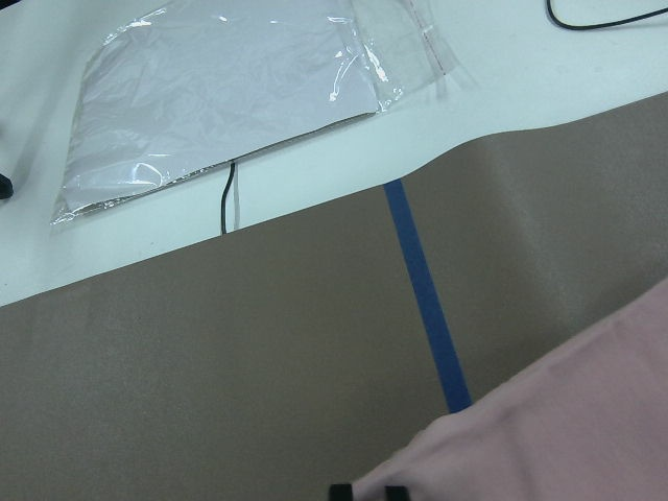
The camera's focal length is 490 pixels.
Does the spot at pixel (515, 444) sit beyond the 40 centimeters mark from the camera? nope
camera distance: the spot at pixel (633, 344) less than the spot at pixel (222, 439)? yep
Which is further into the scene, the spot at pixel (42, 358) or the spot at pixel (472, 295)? spot at pixel (42, 358)
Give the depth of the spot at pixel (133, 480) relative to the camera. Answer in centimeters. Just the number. 23.1
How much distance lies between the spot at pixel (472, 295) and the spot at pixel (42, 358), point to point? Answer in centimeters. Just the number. 24.6
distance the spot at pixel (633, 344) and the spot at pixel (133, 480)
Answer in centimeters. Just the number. 23.1
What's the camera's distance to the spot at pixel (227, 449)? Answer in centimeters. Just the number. 22.5
